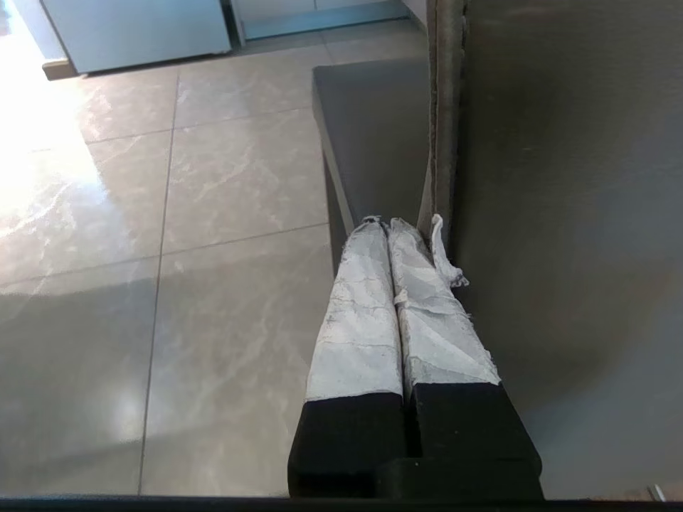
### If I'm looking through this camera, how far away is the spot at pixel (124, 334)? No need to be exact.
102 cm

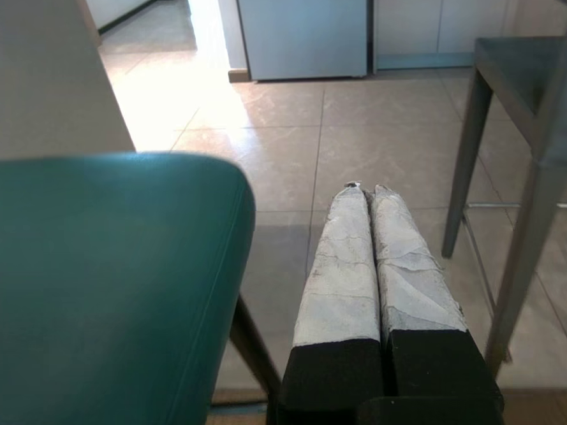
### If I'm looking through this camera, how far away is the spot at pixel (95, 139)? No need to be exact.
114 cm

